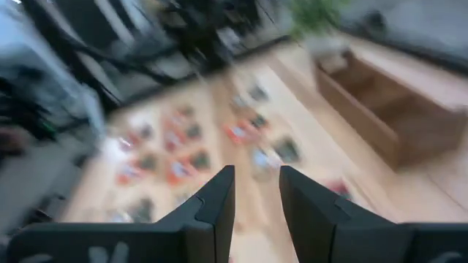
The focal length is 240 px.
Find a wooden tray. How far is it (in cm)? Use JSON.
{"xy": [358, 84], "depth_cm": 37.2}
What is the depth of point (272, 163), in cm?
35.2
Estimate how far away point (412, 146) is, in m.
0.260
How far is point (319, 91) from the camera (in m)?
0.461
